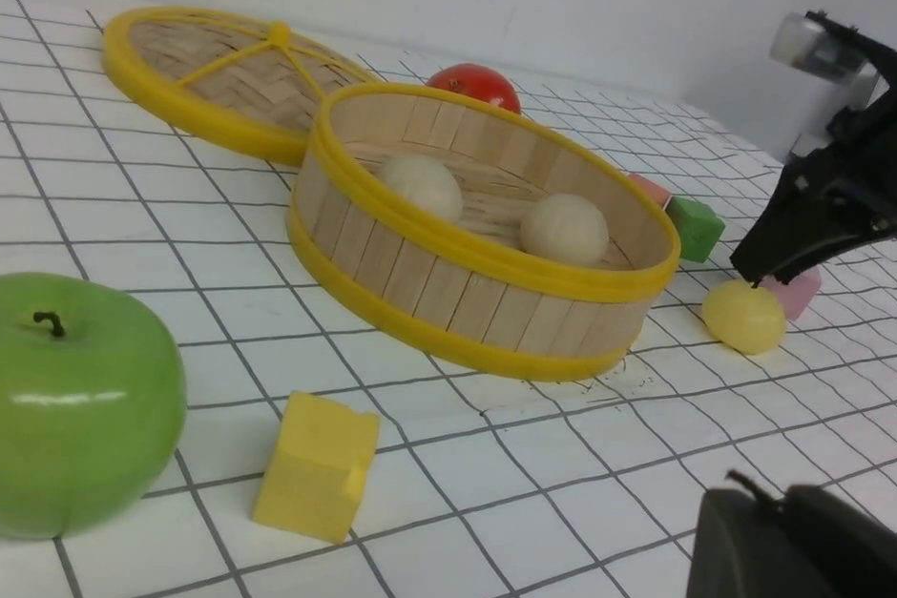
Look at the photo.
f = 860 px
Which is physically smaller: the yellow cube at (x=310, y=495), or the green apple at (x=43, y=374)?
The yellow cube.

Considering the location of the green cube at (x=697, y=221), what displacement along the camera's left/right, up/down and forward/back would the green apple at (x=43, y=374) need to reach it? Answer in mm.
Right 300 millimeters / up 94 millimeters / forward 399 millimeters.

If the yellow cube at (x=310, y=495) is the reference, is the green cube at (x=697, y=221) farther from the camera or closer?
Farther.

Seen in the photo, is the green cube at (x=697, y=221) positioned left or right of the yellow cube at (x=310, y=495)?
Right.

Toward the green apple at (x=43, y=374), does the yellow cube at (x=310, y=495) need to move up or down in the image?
Up.

